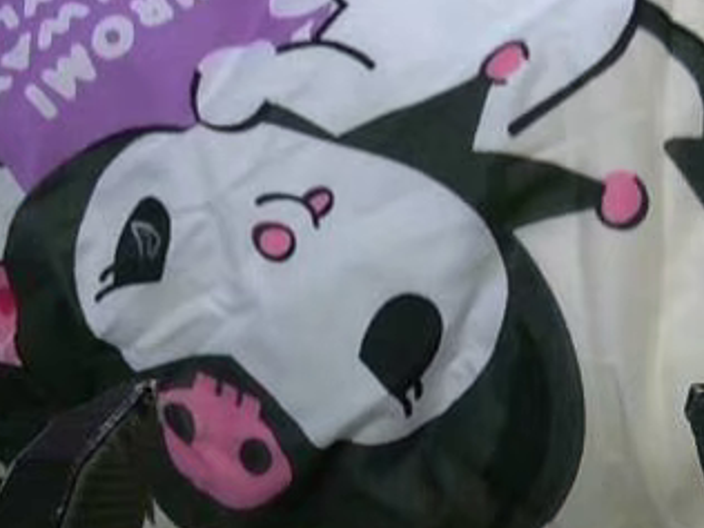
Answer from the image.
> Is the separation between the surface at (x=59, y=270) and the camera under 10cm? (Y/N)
N
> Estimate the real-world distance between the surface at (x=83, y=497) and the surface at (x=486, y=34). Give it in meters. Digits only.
0.149
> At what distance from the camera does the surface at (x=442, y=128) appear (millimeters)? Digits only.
198
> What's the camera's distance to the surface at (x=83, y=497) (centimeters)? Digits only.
8.2
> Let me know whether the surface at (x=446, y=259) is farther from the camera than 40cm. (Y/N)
N
